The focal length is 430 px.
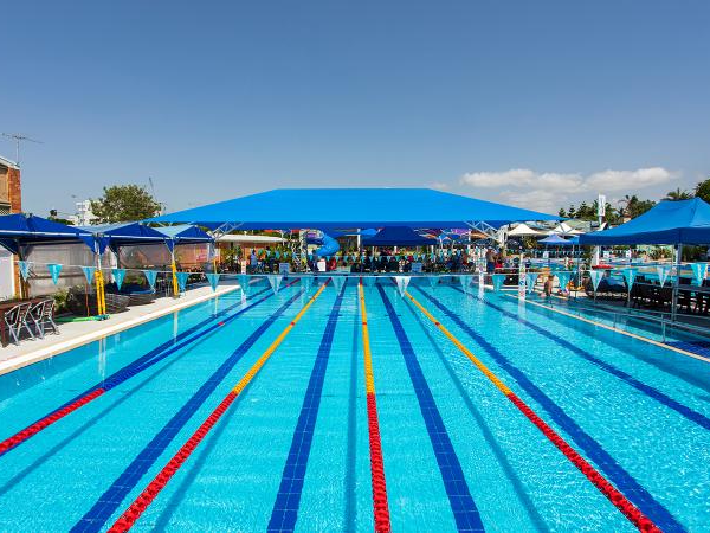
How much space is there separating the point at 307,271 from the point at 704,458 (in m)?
15.6

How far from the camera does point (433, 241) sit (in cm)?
2162

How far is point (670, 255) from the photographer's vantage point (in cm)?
3323

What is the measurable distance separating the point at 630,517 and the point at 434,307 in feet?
29.0

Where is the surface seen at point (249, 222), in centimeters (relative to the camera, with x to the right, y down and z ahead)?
(-313, -130, 1274)

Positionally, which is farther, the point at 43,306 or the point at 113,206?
the point at 113,206

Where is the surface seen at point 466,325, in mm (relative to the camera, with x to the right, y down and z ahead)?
(2393, 1263, 9386)

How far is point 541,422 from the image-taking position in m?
4.52

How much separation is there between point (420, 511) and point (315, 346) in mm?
4559

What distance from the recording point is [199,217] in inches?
511

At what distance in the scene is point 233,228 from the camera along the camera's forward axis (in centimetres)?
1315

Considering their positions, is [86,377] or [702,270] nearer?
[86,377]

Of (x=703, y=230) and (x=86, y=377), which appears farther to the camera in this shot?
(x=703, y=230)

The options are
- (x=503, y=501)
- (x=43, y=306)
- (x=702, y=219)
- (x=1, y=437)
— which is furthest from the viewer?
(x=702, y=219)

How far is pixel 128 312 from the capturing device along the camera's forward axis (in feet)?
32.6

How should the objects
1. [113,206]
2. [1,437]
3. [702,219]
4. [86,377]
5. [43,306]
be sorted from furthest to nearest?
[113,206] > [702,219] > [43,306] > [86,377] > [1,437]

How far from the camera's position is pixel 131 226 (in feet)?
35.1

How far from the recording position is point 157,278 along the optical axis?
1426cm

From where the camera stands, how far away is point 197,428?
4.33 meters

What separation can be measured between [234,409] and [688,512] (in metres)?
4.07

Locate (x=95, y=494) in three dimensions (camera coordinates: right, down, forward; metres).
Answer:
(-1.95, 1.71, 3.22)

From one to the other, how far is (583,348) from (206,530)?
658cm

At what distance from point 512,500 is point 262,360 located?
14.1ft
